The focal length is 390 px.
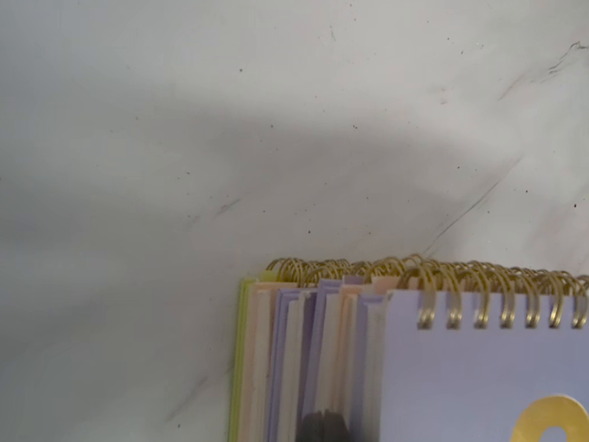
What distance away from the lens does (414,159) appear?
21.4 centimetres

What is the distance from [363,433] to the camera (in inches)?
3.58

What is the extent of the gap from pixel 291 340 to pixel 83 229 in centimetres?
7.1

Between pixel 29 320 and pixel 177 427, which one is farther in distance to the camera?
pixel 177 427

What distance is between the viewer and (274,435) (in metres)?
0.126

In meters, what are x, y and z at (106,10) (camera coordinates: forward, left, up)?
(0.130, 0.060, 0.063)

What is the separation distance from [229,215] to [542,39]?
332 millimetres

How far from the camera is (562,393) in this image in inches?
4.20

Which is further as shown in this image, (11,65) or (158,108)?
(158,108)

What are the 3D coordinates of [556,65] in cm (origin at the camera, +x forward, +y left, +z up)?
(33.9, -24.3, 13.4)

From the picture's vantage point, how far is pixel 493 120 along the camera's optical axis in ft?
0.880

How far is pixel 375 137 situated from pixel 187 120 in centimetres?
9.7

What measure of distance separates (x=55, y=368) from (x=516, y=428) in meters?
0.130

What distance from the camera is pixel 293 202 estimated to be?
167mm

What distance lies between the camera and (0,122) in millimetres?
114

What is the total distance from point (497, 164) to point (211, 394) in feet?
0.775

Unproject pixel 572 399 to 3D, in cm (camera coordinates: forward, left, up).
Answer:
(10.8, -8.2, -4.9)

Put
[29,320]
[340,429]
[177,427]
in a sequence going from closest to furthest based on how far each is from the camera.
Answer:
[340,429]
[29,320]
[177,427]

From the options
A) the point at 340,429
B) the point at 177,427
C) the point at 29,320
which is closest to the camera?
the point at 340,429

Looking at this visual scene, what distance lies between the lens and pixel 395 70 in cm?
20.9

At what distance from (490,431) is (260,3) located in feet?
0.536

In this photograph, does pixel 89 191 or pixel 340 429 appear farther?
pixel 89 191

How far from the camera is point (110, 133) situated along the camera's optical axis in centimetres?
12.9
